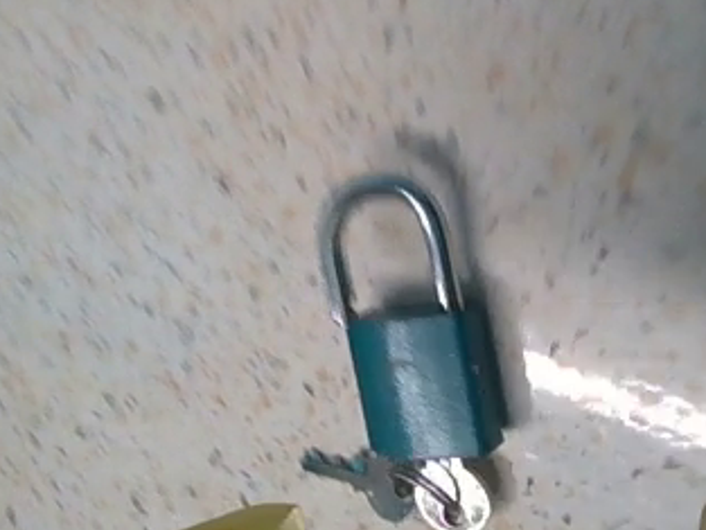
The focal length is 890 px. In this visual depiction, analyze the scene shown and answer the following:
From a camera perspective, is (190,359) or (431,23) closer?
(431,23)

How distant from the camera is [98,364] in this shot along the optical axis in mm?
220

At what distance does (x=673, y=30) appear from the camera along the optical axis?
4.58 inches

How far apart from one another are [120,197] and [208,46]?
4.5cm

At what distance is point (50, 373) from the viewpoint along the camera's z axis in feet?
0.77

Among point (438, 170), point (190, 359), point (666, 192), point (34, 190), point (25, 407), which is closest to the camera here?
point (666, 192)

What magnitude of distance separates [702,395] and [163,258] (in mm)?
118

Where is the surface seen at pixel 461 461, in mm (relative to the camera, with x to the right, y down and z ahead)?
(19, 33, 152)

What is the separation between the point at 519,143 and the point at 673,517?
0.06 metres

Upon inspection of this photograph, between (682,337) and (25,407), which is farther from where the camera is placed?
(25,407)

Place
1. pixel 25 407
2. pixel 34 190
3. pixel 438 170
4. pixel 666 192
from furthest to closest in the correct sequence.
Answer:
pixel 25 407
pixel 34 190
pixel 438 170
pixel 666 192

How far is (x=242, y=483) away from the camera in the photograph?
19.6cm

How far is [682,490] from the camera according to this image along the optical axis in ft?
0.43

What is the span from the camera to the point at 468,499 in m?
0.15

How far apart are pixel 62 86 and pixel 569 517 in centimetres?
14.3

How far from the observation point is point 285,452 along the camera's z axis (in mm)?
185

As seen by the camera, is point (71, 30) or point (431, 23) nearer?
point (431, 23)

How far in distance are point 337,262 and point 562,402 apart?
47mm

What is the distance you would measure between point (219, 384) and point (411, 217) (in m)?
0.07

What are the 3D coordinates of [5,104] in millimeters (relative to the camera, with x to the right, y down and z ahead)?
(-81, -38, 222)

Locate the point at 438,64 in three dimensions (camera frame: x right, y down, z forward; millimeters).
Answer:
(14, -33, 142)

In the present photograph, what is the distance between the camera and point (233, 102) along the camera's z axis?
6.83 inches

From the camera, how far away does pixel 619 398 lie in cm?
13.4
